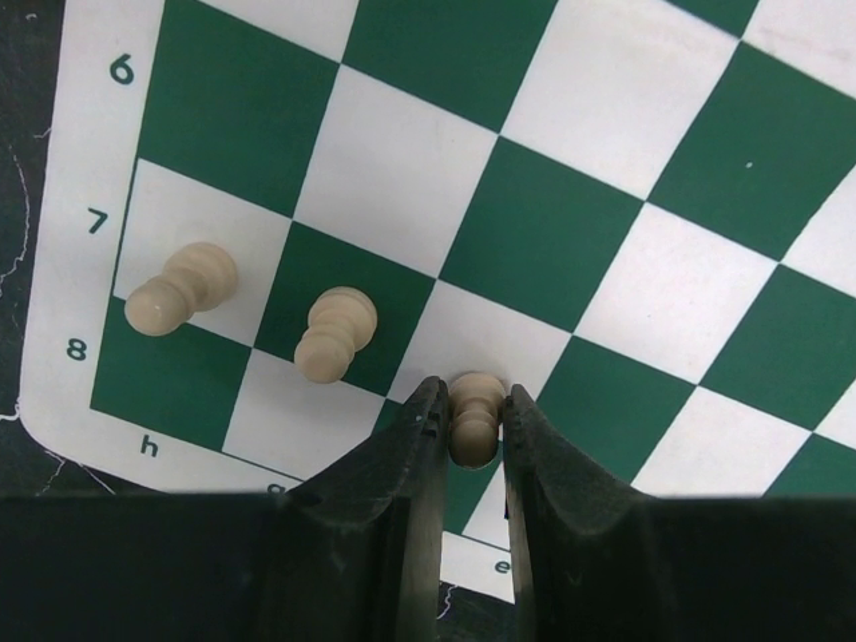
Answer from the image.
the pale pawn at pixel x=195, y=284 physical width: 0.012 metres
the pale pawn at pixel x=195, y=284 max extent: 0.027 metres
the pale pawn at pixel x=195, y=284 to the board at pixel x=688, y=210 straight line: 0.114 metres
